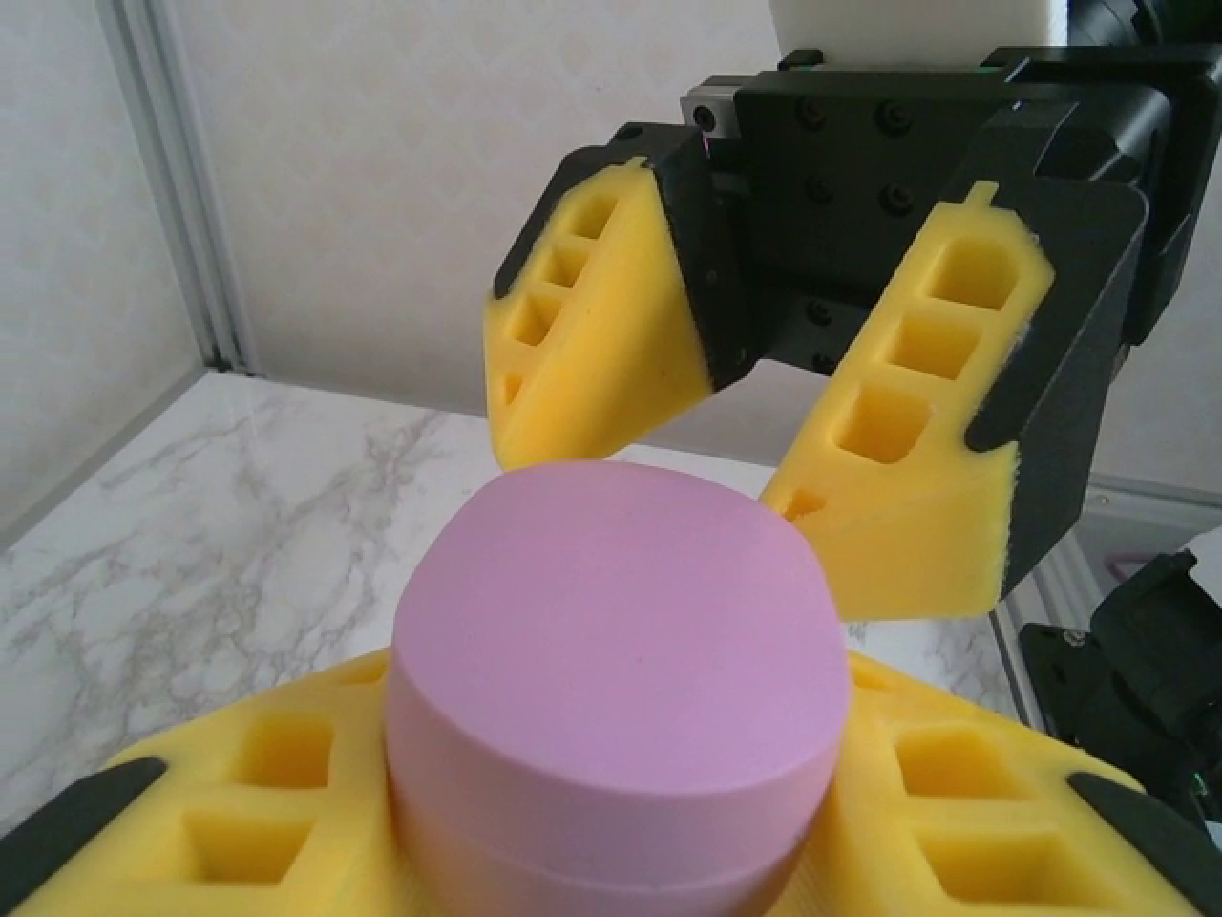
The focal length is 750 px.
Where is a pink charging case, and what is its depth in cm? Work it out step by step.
Pixel: (617, 682)
Opposite edges: (388, 689), (848, 689)
Apparent size = 848 − 388 = 460 px
Real size ≈ 3.4 cm
Distance = focal length × real size ÷ apparent size = 750 × 3.4 ÷ 460 = 5.5 cm
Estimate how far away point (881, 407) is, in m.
0.098
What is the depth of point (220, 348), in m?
0.749
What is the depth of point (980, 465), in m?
0.086
